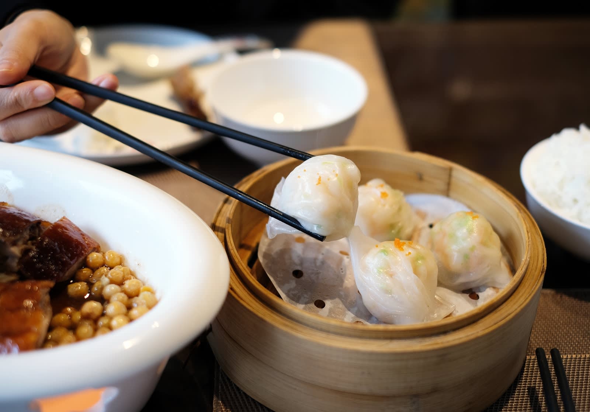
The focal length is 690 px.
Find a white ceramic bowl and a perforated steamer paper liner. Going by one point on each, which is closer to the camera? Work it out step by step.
White ceramic bowl: pixel (287, 101), depth ≈ 52.8 cm
Perforated steamer paper liner: pixel (335, 273), depth ≈ 36.5 cm
Depths: 36.5 < 52.8
Answer: perforated steamer paper liner
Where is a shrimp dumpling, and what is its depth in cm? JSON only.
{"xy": [396, 279], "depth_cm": 32.4}
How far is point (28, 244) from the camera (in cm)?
32.2
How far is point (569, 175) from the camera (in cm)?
38.6
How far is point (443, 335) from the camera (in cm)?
29.3
